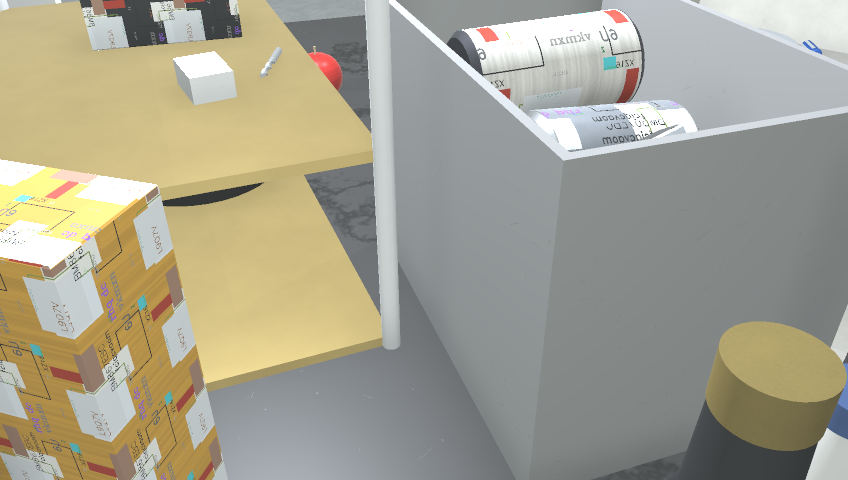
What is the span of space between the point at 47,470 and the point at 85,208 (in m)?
0.12

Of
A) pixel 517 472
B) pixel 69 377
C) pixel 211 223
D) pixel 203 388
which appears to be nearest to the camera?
pixel 69 377

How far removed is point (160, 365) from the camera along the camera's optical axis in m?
0.31

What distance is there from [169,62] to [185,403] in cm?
34.7

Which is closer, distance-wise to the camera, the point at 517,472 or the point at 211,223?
the point at 517,472

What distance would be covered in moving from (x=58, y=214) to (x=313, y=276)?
331 millimetres

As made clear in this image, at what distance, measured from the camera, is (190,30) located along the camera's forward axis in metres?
0.62

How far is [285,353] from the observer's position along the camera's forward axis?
0.52m

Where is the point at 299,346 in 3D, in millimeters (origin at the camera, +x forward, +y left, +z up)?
(523, 90, -77)

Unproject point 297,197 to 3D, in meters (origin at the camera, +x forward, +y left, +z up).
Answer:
(0.705, 0.123, 0.041)

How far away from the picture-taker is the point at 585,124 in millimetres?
442

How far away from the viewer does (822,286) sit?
407 millimetres

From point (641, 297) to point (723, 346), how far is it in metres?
0.18

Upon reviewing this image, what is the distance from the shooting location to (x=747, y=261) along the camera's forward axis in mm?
375

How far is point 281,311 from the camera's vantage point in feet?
1.83

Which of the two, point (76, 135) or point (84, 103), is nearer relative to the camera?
point (76, 135)

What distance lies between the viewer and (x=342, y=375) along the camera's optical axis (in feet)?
1.67
